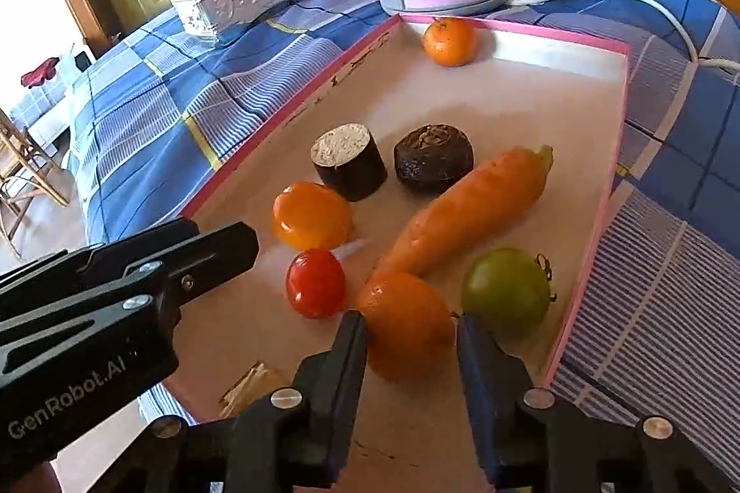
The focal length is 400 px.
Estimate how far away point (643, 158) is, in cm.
20.4
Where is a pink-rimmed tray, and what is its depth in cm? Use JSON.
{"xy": [410, 491], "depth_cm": 11.7}
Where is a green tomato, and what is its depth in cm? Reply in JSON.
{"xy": [504, 284], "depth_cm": 13.7}
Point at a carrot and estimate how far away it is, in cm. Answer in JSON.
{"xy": [497, 193], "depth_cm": 16.5}
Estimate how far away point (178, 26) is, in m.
0.572
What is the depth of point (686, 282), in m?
0.153
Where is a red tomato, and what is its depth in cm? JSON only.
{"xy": [316, 282], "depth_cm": 15.7}
